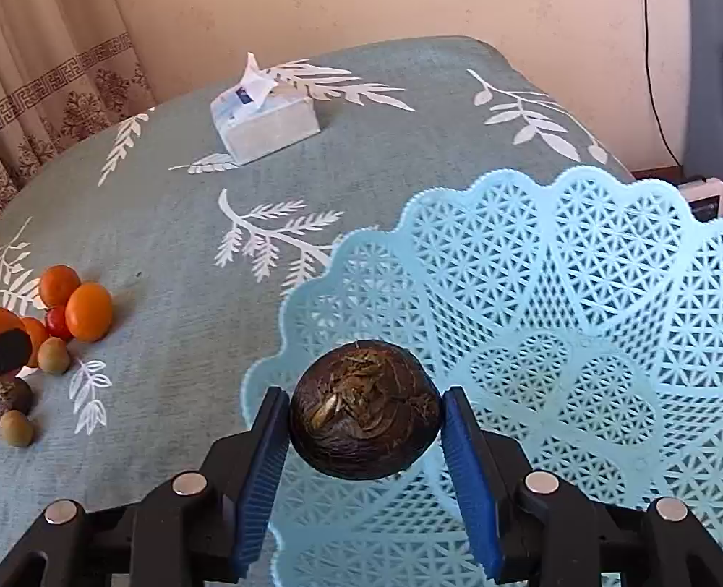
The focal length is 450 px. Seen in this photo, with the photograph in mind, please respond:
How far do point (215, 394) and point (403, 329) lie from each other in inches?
4.20

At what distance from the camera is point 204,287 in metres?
0.293

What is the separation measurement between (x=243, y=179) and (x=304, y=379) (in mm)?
305

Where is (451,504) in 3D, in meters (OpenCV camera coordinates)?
(0.035, 0.082, 0.156)

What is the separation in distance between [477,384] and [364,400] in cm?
9.7

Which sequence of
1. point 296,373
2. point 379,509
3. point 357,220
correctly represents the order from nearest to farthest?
point 379,509, point 296,373, point 357,220

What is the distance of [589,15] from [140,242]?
1.296 meters

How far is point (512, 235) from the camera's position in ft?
0.690

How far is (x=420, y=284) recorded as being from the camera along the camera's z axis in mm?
213

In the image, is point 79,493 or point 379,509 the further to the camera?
point 79,493

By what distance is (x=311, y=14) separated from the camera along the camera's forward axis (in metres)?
1.001

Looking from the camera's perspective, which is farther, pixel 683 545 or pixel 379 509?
pixel 379 509

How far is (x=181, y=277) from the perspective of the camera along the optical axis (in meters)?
0.307

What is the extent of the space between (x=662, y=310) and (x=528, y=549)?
152 millimetres

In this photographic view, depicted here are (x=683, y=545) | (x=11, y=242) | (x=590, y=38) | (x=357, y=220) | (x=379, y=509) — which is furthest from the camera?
(x=590, y=38)

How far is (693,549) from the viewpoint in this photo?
0.168 feet

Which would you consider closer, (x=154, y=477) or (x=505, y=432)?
(x=505, y=432)

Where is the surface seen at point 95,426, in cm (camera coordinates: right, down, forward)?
(-16.2, 8.1, 22.8)

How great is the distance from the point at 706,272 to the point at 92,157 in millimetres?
703

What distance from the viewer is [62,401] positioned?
9.68 inches

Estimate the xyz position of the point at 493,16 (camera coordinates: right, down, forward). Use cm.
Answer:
(35.9, -75.4, 100.3)

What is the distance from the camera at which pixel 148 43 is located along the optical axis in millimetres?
1008

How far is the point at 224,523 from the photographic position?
0.071 meters
